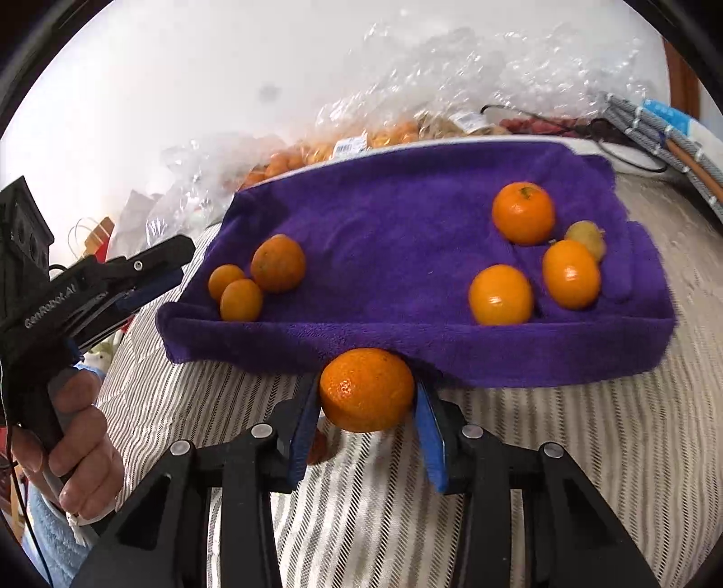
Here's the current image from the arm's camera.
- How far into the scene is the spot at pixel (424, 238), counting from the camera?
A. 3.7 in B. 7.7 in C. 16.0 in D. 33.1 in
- B
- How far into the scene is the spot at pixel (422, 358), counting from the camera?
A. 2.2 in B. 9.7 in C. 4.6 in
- C
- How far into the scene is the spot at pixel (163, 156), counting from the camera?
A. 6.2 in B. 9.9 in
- B
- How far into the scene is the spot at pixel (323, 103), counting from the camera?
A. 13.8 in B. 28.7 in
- A
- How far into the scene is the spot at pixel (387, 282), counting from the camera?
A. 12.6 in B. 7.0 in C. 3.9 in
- B
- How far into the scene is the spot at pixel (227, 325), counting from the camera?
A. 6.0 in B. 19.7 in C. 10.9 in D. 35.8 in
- A
